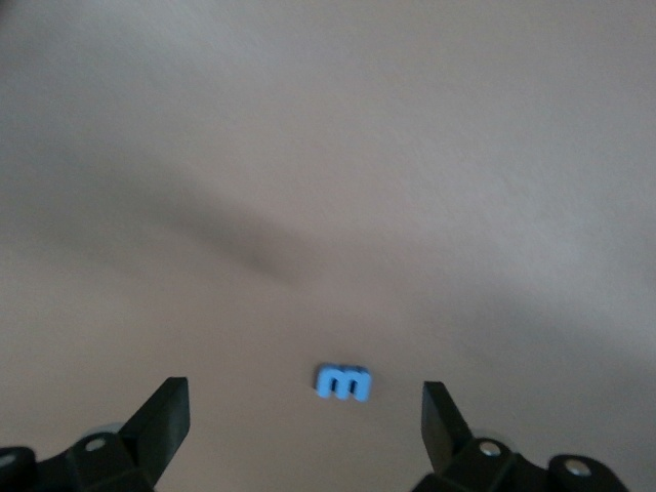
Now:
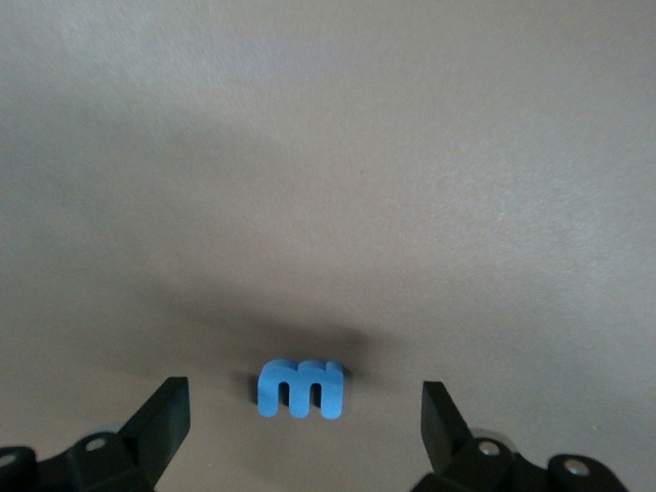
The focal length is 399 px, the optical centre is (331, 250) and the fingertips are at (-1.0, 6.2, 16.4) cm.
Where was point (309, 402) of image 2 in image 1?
[348, 391]
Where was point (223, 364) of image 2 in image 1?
[298, 364]
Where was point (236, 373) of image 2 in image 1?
[305, 370]
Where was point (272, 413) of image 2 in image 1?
[326, 396]
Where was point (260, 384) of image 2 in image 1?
[320, 378]
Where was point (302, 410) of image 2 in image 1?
[344, 395]
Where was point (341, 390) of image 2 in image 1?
[368, 384]
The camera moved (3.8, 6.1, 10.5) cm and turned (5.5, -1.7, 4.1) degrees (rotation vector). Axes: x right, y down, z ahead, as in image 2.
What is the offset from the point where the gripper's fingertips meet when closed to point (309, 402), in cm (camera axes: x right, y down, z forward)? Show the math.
In image 1: (348, 391)
Lens distortion: small
With the camera's turn undone = (348, 391) rotated by (-5.5, 1.7, -4.1) degrees = (373, 434)
Disparity in x = 373 − 309 = 64 px
Pixels from centre = 373 − 331 = 42 px
Depth = (focal length × move right − pixels from centre × move ahead) / disparity = (399 × 3.8 − 42 × 10.5) / 64 = (1516.2 − 441) / 64 = 1075.2 / 64 = 16.8 cm
Right of the camera = (x − centre x) × depth / focal length = (309 − 331) × 16.8 / 399 = -0.9 cm
Down from the camera = (y − centre y) × depth / focal length = (402 − 250) × 16.8 / 399 = 6.4 cm
From the fingertips = (right, down, depth) − fingertips = (-0.9, 6.4, 16.8) − (-1.0, 6.2, 16.4) = (0.1, 0.2, 0.4) cm
Between the fingers? yes
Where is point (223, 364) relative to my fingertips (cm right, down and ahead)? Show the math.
In image 1: (298, 364)
Lens distortion: small
With the camera's turn undone = (298, 364) rotated by (-5.5, 1.7, -4.1) degrees = (319, 408)
Disparity in x = 319 − 223 = 96 px
Pixels from centre = 319 − 331 = -12 px
Depth = (focal length × move right − pixels from centre × move ahead) / disparity = (399 × 3.8 − (-12) × 10.5) / 96 = (1516.2 − (-126)) / 96 = 1642.2 / 96 = 17.1 cm
Right of the camera = (x − centre x) × depth / focal length = (223 − 331) × 17.1 / 399 = -4.6 cm
Down from the camera = (y − centre y) × depth / focal length = (364 − 250) × 17.1 / 399 = 4.9 cm
From the fingertips = (right, down, depth) − fingertips = (-4.6, 4.9, 17.1) − (-1.0, 6.2, 16.4) = (-3.6, -1.3, 0.7) cm
Between the fingers? maybe
